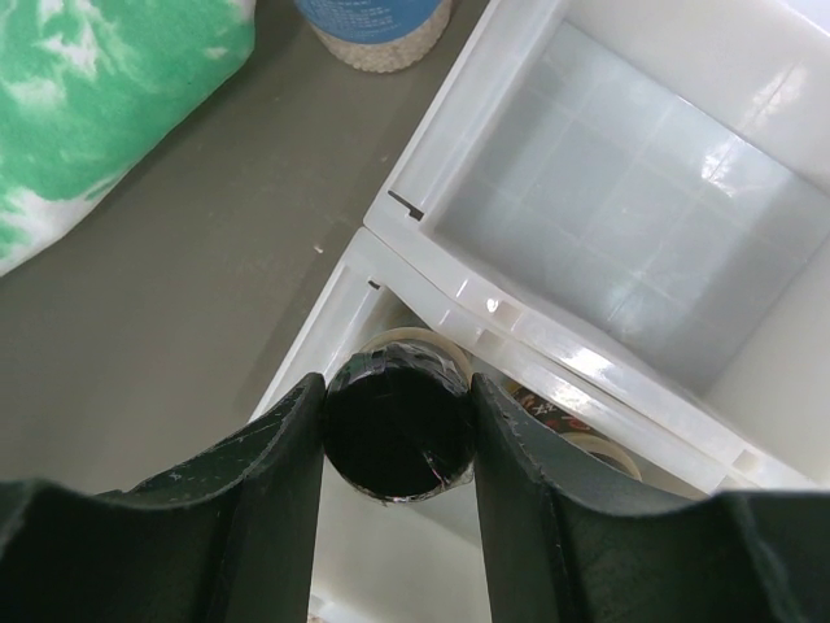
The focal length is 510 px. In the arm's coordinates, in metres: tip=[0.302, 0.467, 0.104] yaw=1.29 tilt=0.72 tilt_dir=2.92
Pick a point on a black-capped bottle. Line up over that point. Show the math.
Black-capped bottle: pixel (391, 443)
Spot straight below the gripper: (402, 384)
Error right in the image ≈ -0.001 m
Error up in the image ≈ -0.009 m
Image right, in the arm's axes = (cos(yaw), sin(yaw)) = (cos(1.29), sin(1.29)) = (0.277, 0.961)
Image up, in the arm's axes = (-sin(yaw), cos(yaw)) = (-0.961, 0.277)
Move = error right × image right + error up × image up = -0.001 × (0.277, 0.961) + (-0.009) × (-0.961, 0.277) = (0.008, -0.003) m
Goal = tip + move = (0.302, 0.467) + (0.008, -0.003) = (0.310, 0.464) m
Length of the move = √(0.008² + (-0.003)²) = 0.009 m
Lined up already (within 0.02 m)? 0.009 < 0.02, so yes
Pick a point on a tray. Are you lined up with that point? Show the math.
Tray: pixel (519, 327)
Spot straight below the gripper: (402, 384)
Error right in the image ≈ 0.035 m
Error up in the image ≈ 0.016 m
Image right, in the arm's axes = (cos(yaw), sin(yaw)) = (cos(1.29), sin(1.29)) = (0.277, 0.961)
Image up, in the arm's axes = (-sin(yaw), cos(yaw)) = (-0.961, 0.277)
Move = error right × image right + error up × image up = 0.035 × (0.277, 0.961) + 0.016 × (-0.961, 0.277) = (-0.006, 0.038) m
Goal = tip + move = (0.302, 0.467) + (-0.006, 0.038) = (0.296, 0.505) m
Length of the move = √((-0.006)² + 0.038²) = 0.038 m
Lined up (within 0.02 m)? 0.038 ≥ 0.02, so no
